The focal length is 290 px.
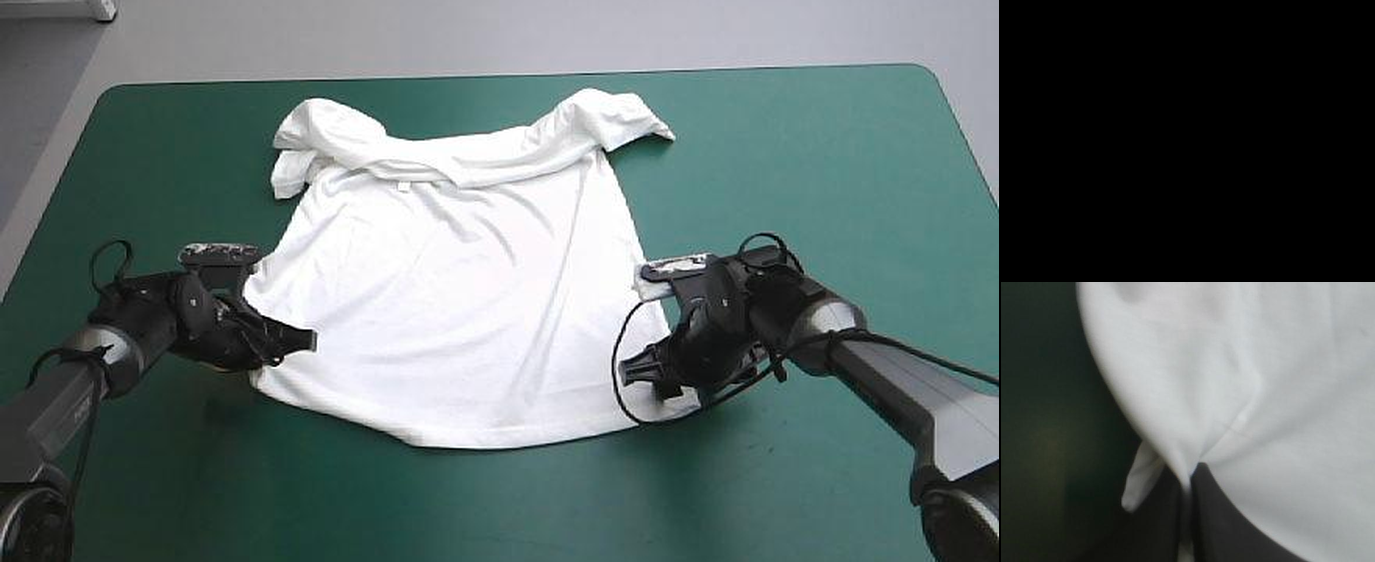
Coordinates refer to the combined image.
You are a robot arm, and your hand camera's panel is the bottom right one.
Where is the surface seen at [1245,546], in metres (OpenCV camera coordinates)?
(0.013, 0.030, 0.064)

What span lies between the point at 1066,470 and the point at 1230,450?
6.7cm

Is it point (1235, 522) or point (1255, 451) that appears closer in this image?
point (1235, 522)

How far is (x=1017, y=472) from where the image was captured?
111 millimetres

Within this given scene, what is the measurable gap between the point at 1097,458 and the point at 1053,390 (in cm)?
3.0

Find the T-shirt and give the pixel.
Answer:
(1264, 369)

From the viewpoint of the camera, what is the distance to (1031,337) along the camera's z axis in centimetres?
10.9

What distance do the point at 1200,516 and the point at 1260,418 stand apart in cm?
6.3

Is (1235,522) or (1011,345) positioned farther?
(1011,345)

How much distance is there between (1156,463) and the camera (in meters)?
0.12

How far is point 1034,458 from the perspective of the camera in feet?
0.36

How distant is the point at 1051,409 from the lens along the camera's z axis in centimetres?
11.0

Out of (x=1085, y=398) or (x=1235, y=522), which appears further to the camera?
(x=1085, y=398)

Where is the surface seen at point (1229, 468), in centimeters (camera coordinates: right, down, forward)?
(1.9, 2.6, 12.4)

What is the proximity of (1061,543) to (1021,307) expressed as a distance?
0.301 ft

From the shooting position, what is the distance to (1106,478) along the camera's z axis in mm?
114

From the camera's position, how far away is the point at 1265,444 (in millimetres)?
128

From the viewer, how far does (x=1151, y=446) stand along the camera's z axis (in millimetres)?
114
